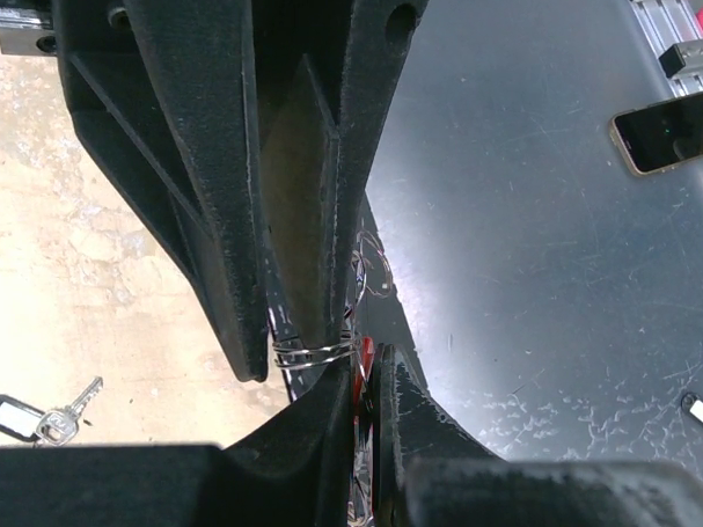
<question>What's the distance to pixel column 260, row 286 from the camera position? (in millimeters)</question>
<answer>Roughly 107 millimeters</answer>
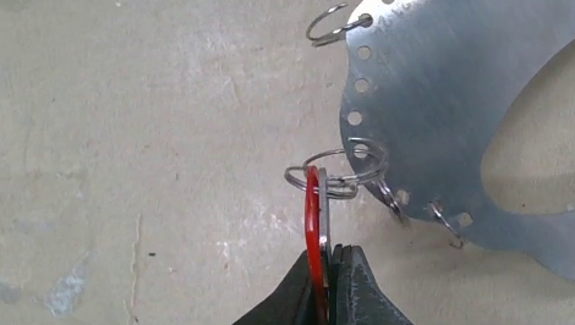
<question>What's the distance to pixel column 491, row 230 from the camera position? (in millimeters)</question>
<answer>Roughly 171 millimeters</answer>
